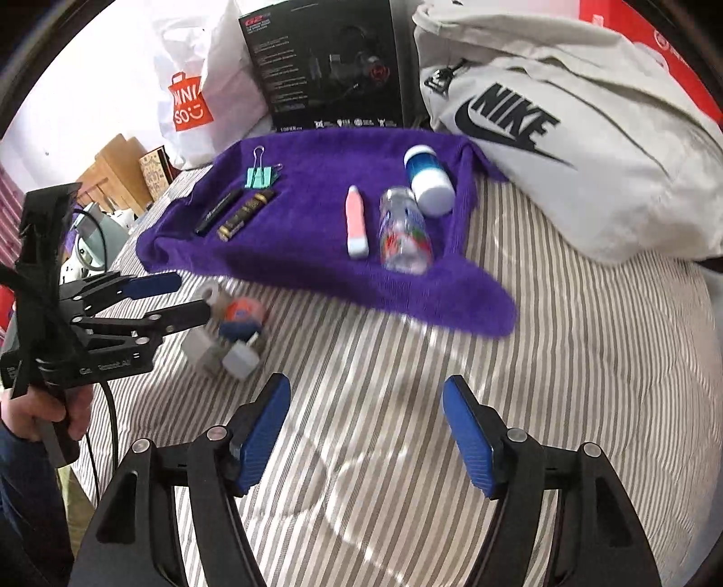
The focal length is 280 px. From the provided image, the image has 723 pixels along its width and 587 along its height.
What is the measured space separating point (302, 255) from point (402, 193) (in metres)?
0.098

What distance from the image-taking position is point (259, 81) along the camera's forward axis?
0.948ft

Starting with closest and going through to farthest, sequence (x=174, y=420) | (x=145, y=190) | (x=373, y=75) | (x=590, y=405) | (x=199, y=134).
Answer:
(x=590, y=405), (x=174, y=420), (x=373, y=75), (x=199, y=134), (x=145, y=190)

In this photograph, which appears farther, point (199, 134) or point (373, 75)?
point (199, 134)

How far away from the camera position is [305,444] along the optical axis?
162 millimetres

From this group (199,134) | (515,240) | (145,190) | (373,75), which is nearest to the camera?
(515,240)

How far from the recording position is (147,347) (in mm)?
127

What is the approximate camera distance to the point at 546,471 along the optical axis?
0.060 metres

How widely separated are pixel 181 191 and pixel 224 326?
34.5 centimetres

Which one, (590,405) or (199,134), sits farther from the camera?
(199,134)

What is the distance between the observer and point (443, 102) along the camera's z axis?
249 millimetres

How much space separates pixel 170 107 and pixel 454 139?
441 millimetres

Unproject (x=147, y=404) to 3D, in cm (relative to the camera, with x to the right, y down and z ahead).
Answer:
(-20.6, 9.1, 18.8)

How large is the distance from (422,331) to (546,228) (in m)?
0.164

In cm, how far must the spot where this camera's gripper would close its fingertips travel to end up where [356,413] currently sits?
5.1

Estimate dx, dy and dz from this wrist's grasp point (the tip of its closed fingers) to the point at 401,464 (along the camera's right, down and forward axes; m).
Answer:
(0.020, 0.059, 0.019)

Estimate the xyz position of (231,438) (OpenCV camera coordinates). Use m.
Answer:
(-0.041, 0.040, 0.070)

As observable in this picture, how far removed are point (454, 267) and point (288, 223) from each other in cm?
17.2

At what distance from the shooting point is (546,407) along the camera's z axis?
148mm

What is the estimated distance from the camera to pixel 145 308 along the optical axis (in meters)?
0.250

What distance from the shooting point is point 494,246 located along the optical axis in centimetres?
21.8

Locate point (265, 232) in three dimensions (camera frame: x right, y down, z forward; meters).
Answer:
(-0.102, -0.075, 0.259)

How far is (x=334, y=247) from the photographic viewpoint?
0.234 m

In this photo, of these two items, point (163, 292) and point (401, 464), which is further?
point (163, 292)

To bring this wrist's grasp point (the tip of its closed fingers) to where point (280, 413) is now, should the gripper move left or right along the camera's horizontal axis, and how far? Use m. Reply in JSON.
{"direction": "left", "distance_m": 0.035}

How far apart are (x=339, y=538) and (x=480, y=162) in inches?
13.68

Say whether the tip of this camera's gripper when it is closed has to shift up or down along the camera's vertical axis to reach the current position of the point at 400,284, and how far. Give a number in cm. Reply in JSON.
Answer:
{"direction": "up", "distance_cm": 5.1}
